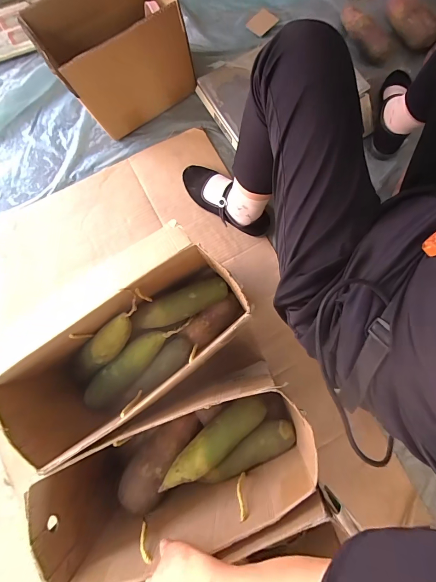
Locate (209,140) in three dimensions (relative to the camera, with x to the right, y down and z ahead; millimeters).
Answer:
(-20, -386, 761)

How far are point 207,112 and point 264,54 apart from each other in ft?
1.452

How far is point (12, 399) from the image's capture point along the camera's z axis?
532 millimetres

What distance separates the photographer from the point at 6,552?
76.8 cm

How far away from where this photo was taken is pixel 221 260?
29.74 inches

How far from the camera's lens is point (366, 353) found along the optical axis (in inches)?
13.42

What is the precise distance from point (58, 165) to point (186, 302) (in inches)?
20.28

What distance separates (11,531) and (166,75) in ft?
3.299

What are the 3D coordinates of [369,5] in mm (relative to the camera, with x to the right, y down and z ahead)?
(402, -759, 705)

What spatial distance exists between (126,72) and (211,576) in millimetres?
786

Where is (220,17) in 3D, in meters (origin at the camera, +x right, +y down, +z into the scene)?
(0.009, -0.762, 0.779)

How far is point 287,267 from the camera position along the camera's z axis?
15.42 inches

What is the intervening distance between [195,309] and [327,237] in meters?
0.330

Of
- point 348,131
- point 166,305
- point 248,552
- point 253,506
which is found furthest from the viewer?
point 166,305

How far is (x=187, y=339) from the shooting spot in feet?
2.213

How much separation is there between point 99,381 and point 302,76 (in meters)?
0.617

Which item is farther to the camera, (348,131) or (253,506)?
(253,506)

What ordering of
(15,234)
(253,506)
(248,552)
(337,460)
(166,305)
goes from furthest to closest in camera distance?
(15,234)
(337,460)
(166,305)
(253,506)
(248,552)

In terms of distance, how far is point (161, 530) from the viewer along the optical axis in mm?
564

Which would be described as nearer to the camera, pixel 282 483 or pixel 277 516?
pixel 277 516

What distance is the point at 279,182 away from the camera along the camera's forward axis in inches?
15.54

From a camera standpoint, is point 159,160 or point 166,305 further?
point 159,160

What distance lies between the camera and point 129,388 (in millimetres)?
680
